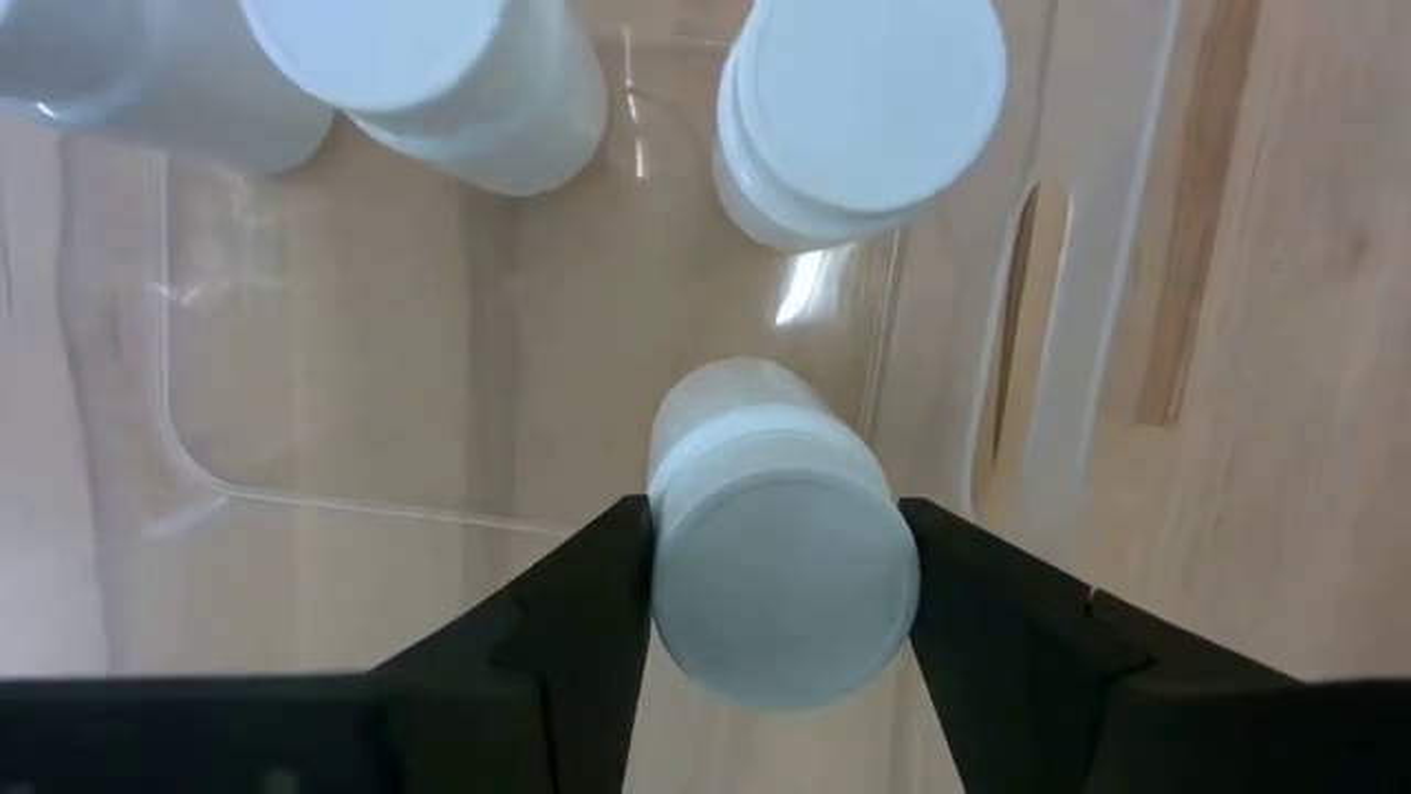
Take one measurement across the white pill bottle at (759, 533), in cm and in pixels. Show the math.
Actual size ≈ 3.2 cm
Edge pixels: (655, 537), (908, 528)
Apparent size = √((908 − 655)² + (537 − 528)²) = 253 px
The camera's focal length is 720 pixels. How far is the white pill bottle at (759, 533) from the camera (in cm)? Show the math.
Depth = focal length × actual size / apparent size = 720 × 3.2 / 253 = 9.1 cm
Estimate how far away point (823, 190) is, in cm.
9.4
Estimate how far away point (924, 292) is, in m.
0.174
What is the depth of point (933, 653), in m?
0.092
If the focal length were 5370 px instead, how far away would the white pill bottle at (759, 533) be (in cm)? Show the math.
Depth = focal length × actual size / apparent size = 5370 × 3.2 / 253 = 67.9 cm
